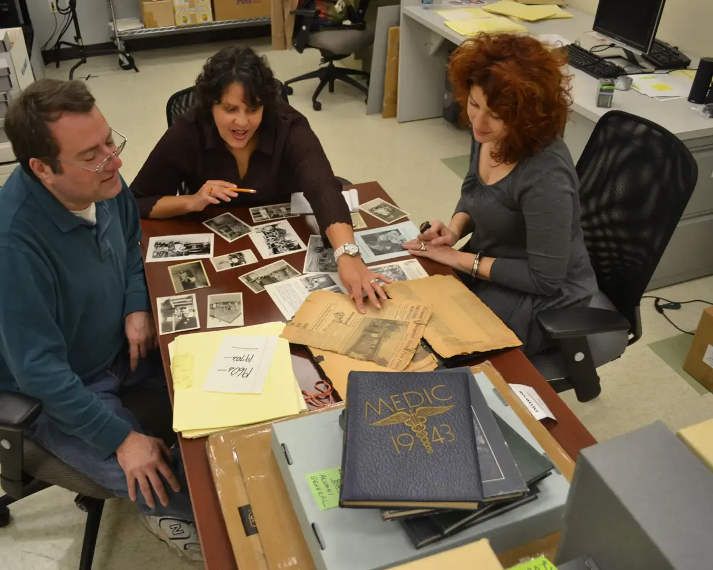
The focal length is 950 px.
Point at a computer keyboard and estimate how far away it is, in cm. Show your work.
Position in the image: (592, 63)
Edge pixels: (567, 50), (624, 75)
Apparent span = sqrt((624 - 567)**2 + (75 - 50)**2) = 62 px
True span ~ 24.0 cm
Distance = focal length * true span / apparent span = 950 * 24.0 / 62 = 367.7 cm
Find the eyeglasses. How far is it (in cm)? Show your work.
Position in the image: (105, 160)
Edge pixels: (78, 167), (127, 139)
Apparent span = sqrt((127 - 78)**2 + (167 - 139)**2) = 56 px
True span ~ 13.0 cm
Distance = focal length * true span / apparent span = 950 * 13.0 / 56 = 220.5 cm
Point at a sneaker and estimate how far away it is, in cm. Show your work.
Position in the image: (176, 535)
Edge pixels: (142, 515), (203, 554)
Apparent span = sqrt((203 - 142)**2 + (554 - 515)**2) = 72 px
True span ~ 17.3 cm
Distance = focal length * true span / apparent span = 950 * 17.3 / 72 = 228.3 cm
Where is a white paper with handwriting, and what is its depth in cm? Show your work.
Position in the image: (241, 365)
Edge pixels: (206, 391), (277, 337)
Apparent span = sqrt((277 - 206)**2 + (391 - 337)**2) = 89 px
True span ~ 19.8 cm
Distance = focal length * true span / apparent span = 950 * 19.8 / 89 = 211.3 cm
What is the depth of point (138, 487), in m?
2.175
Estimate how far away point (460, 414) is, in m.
1.813
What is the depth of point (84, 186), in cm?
215.2
